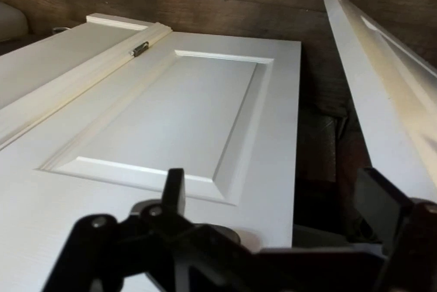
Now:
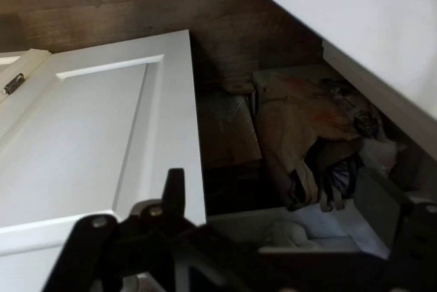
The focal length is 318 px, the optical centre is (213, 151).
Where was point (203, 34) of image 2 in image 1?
[313, 50]
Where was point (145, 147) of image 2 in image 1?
[246, 137]
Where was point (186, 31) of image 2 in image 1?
[298, 42]
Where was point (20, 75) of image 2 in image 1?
[146, 43]
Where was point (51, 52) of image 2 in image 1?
[173, 30]
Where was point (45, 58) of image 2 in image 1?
[167, 33]
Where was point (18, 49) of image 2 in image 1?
[147, 20]
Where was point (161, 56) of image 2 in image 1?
[271, 60]
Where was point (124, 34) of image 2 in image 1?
[240, 31]
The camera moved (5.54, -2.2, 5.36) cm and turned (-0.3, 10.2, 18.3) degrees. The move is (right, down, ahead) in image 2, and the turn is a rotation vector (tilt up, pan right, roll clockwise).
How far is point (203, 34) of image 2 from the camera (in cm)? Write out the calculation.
In image 1: (313, 50)
Lens distortion: small
Without the rotation = (313, 50) rotated by (0.3, -10.2, -18.3) degrees = (219, 34)
Disparity in x = 219 - 203 = 16 px
Pixels from centre = 219 - 213 = 6 px
Depth = (focal length * move right - pixels from centre * move ahead) / disparity = (318 * 5.54 - 6 * 5.36) / 16 = (1761.72 - 32.16) / 16 = 1729.56 / 16 = 108.1 cm
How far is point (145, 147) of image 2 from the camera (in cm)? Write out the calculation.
In image 1: (246, 137)
Lens distortion: small
Without the rotation = (246, 137) rotated by (0.3, -10.2, -18.3) degrees = (184, 135)
Disparity in x = 184 - 145 = 39 px
Pixels from centre = 184 - 213 = -29 px
Depth = (focal length * move right - pixels from centre * move ahead) / disparity = (318 * 5.54 - (-29) * 5.36) / 39 = (1761.72 - (-155.44)) / 39 = 1917.16 / 39 = 49.2 cm
